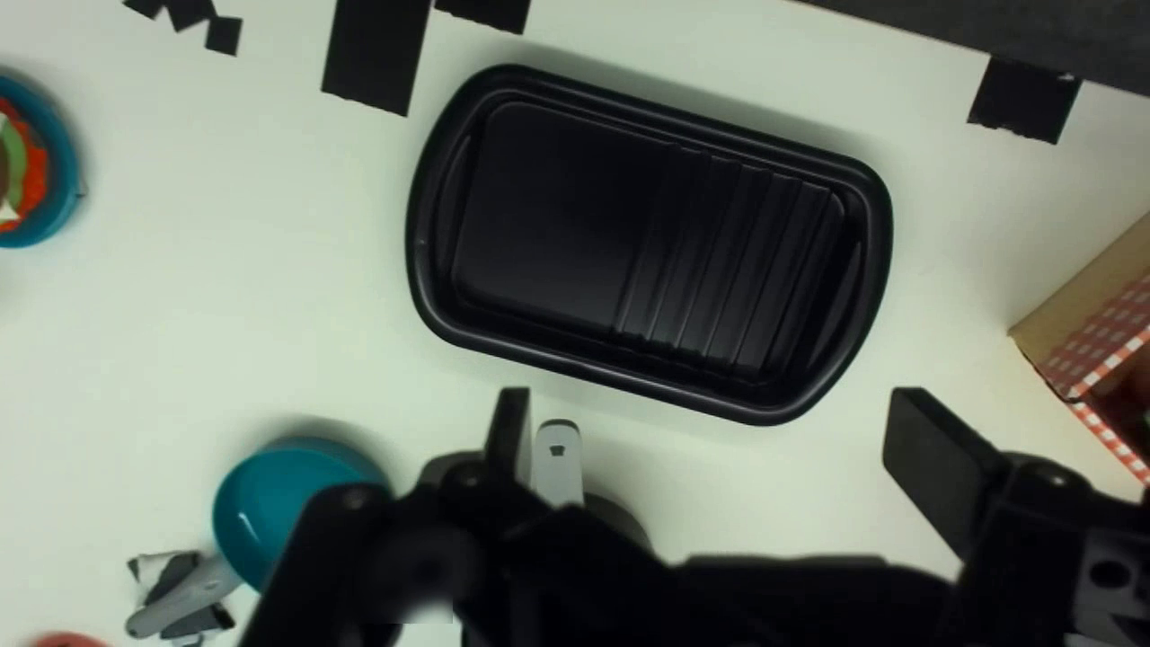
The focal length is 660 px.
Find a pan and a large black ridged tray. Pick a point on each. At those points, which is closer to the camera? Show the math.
Pan: pixel (278, 507), depth ≈ 43.7 cm
Large black ridged tray: pixel (647, 242), depth ≈ 37.3 cm
Compare the depths: 37.3 < 43.7
Closer to the camera: large black ridged tray
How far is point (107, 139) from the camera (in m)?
0.378
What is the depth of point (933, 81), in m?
0.346
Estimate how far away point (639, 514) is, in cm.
42.7
